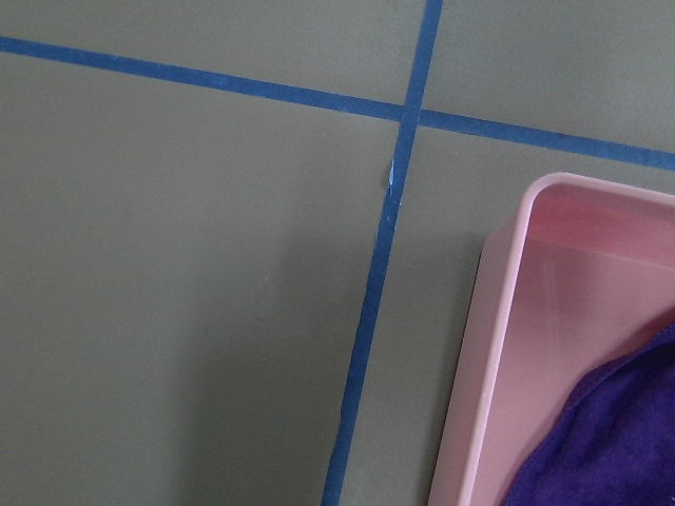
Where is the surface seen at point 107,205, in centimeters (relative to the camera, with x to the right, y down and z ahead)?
(-14.6, -2.9, 30.6)

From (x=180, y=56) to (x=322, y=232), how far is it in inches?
5.67

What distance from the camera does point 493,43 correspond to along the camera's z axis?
29.3 cm

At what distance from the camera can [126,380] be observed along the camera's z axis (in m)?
0.300

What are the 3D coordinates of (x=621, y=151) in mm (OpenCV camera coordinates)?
(165, -58, 284)

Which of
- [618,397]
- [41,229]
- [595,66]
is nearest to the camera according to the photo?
[618,397]

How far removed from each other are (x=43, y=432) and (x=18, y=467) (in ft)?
0.089

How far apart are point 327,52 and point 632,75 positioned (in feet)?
0.594

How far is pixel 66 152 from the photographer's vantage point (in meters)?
0.310

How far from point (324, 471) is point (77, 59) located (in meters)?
0.301

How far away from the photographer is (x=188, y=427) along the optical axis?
11.61 inches

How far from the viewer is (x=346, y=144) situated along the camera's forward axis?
29.6cm

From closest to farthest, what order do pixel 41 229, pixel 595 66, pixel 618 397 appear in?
pixel 618 397
pixel 595 66
pixel 41 229

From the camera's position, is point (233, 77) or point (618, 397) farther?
point (233, 77)

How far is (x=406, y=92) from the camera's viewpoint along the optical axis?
0.295 metres

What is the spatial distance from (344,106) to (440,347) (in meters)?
0.155

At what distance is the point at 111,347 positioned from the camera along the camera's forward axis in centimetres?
30.1

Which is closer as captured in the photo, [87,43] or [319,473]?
[319,473]

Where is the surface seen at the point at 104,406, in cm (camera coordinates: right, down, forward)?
(-14.4, 9.5, 30.0)

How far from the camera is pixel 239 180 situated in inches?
11.83

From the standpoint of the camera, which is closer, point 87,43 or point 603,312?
point 603,312

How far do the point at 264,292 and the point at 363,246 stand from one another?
0.218 feet

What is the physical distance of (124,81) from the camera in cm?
31.0
